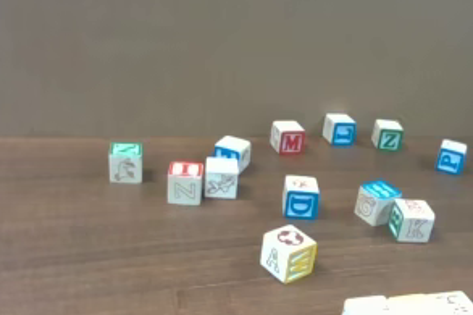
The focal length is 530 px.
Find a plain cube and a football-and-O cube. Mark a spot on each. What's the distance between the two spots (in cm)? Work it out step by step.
Plain cube: pixel (221, 167), depth ≈ 49.0 cm
Football-and-O cube: pixel (186, 172), depth ≈ 47.8 cm
Gap across the image ≈ 3.1 cm
Depth gap = 49.0 − 47.8 = 1.2 cm
Straight-line distance = √(gap across the image² + depth gap²) = √(3.1² + 1.2²) = 3.3 cm
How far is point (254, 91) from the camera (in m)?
0.623
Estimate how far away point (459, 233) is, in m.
0.504
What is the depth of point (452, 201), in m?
0.562
